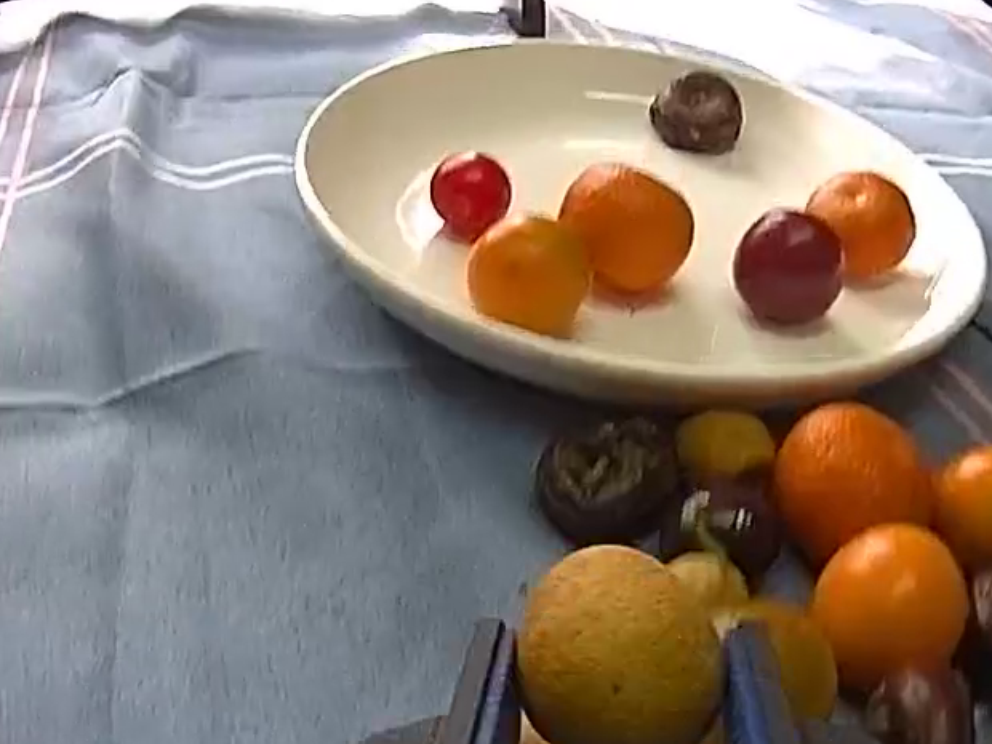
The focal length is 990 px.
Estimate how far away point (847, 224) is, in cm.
35.2
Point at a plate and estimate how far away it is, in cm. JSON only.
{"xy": [468, 336], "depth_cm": 26.4}
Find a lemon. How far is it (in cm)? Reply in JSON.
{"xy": [612, 660], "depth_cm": 10.9}
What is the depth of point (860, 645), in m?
0.21
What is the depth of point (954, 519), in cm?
25.0
